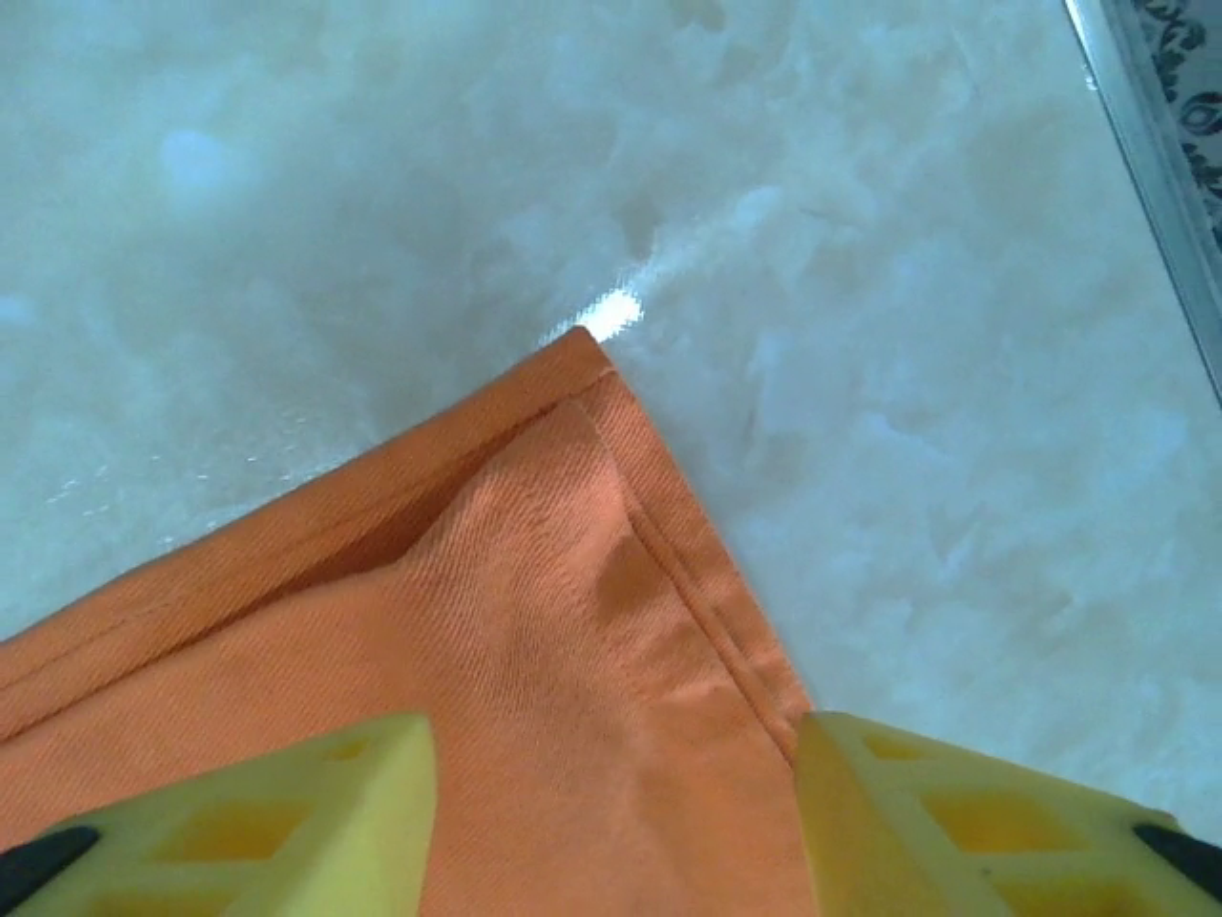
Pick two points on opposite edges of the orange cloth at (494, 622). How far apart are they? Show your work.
Actual size ≈ 16.4 cm
Edges: (44, 622), (764, 622)
Size in pixels = 764 - 44 = 720 px
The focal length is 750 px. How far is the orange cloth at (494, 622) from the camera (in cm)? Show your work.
Depth = focal length * actual size / size in pixels = 750 * 16.4 / 720 = 17.1 cm
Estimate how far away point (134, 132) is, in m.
0.148
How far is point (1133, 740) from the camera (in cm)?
22.2
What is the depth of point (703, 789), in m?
0.196
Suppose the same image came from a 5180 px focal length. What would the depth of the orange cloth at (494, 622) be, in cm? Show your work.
Depth = focal length * actual size / size in pixels = 5180 * 16.4 / 720 = 118.0 cm
